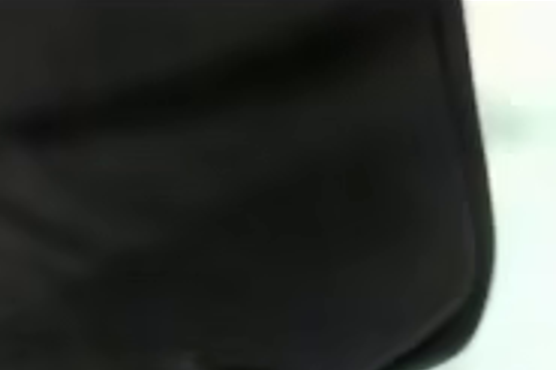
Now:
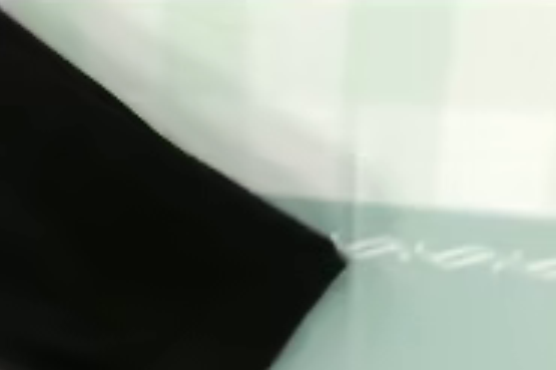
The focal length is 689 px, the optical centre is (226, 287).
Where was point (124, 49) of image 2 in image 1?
out of view
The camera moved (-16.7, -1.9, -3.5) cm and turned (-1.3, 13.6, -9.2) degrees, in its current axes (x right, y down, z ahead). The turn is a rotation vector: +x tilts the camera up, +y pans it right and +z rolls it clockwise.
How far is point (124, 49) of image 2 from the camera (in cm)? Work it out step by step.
Same point in image 1: out of view, so can't triangulate
Depth by eye ≈ 30.9 cm
